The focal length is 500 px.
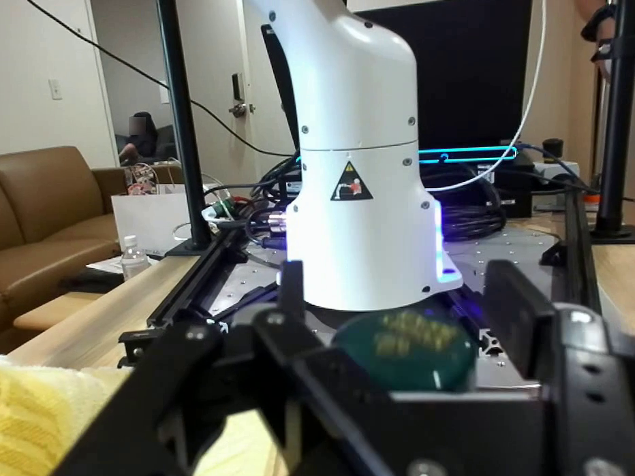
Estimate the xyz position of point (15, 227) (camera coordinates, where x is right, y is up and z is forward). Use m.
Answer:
(-1.299, 0.047, 2.124)

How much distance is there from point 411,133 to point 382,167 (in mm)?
39

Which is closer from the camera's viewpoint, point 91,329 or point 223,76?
point 91,329

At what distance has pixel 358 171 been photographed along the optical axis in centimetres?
39.8

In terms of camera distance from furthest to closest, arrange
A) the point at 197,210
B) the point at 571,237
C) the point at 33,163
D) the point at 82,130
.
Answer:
1. the point at 82,130
2. the point at 33,163
3. the point at 197,210
4. the point at 571,237

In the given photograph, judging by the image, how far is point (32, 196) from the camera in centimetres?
224.7

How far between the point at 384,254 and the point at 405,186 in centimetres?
6.0

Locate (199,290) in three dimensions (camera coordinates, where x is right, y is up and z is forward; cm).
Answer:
(-12.8, -5.7, 54.0)

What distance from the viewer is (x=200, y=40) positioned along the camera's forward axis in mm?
3642

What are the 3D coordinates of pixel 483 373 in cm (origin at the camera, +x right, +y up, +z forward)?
(13.5, -11.0, 40.9)

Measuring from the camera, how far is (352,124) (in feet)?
1.273

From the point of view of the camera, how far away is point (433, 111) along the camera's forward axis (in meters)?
0.982

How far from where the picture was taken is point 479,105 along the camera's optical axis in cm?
96.6

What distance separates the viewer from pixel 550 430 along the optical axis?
0.089 m

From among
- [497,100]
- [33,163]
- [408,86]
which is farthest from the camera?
[33,163]

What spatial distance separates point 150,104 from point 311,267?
3765mm

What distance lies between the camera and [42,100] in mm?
3081

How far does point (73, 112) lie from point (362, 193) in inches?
137.13

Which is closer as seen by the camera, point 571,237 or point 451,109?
point 571,237

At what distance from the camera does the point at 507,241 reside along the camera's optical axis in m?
0.698

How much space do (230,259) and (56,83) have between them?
10.442 ft

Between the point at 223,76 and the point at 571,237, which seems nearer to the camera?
the point at 571,237
